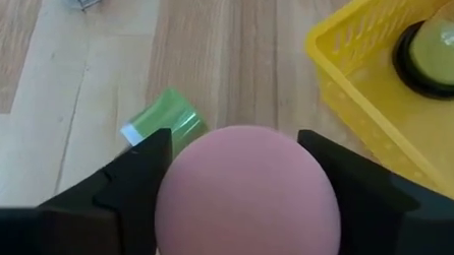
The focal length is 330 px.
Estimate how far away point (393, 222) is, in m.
0.060
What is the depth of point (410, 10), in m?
0.170
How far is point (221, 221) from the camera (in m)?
0.074
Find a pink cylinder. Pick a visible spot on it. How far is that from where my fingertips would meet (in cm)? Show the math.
Where the fingertips would meet: pixel (236, 144), depth ≈ 10.9 cm
Pink cylinder: pixel (246, 197), depth ≈ 7.6 cm
Ahead = object depth - fingertip depth = 7.6 - 10.9 = -3.3 cm
Right of the fingertips ≈ -0.1 cm
Down from the fingertips ≈ 0.7 cm
Straight-line distance = √(ahead² + right² + down²) = √((-3.3)² + (-0.1)² + 0.7²) = 3.4 cm
